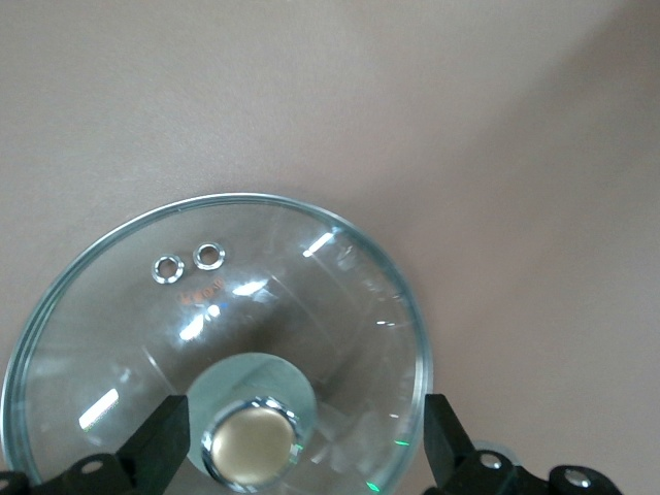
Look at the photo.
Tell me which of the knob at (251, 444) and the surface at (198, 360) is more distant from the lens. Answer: the surface at (198, 360)
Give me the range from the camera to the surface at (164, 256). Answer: 22.1cm
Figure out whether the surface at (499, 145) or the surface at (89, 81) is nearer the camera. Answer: the surface at (89, 81)
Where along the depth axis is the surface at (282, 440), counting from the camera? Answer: 19.0cm
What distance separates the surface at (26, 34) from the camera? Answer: 19.6cm
